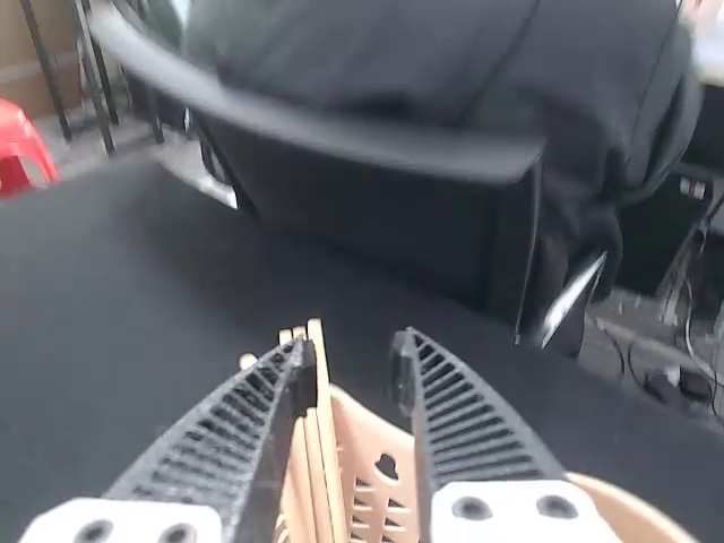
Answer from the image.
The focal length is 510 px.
**So which is further, the spot at (75, 165) or the spot at (363, 375)?**
The spot at (75, 165) sits farther back.

**So which is further, the spot at (506, 40) or the spot at (36, 335)?**
The spot at (36, 335) sits farther back.

**So which is further, the spot at (147, 78) or the spot at (523, 57)?**
The spot at (147, 78) sits farther back.

**How far away does the spot at (497, 173) sit from the point where this was shot? I need it in inches.**
Its depth is about 11 inches.

